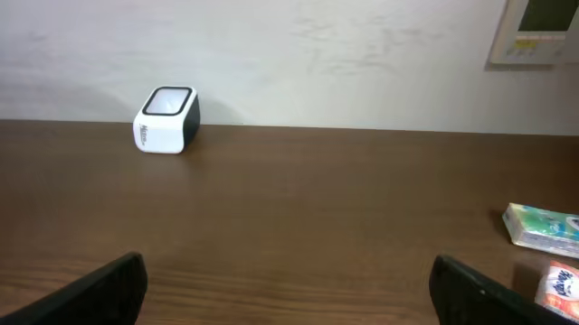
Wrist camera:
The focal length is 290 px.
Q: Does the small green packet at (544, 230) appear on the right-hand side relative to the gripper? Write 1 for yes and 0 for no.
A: 1
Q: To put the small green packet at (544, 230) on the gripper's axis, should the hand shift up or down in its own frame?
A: For pointing at the small green packet at (544, 230), the required vertical shift in the gripper's frame is down.
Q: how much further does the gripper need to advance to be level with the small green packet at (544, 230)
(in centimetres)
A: Along the gripper's pointing direction, the small green packet at (544, 230) lies ahead of the fingertips by 18.5cm.
